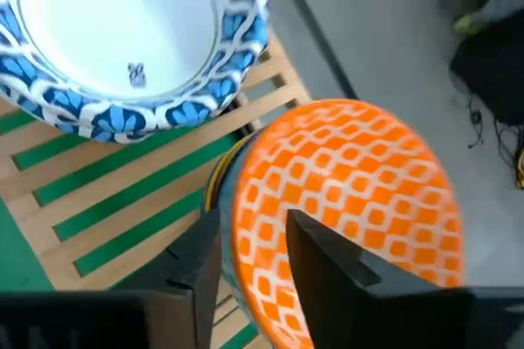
**How far from the tips of my gripper is the orange-patterned bowl @ (348, 194)?
Options: 15 in | 7 in | 2 in | 4 in**
4 in

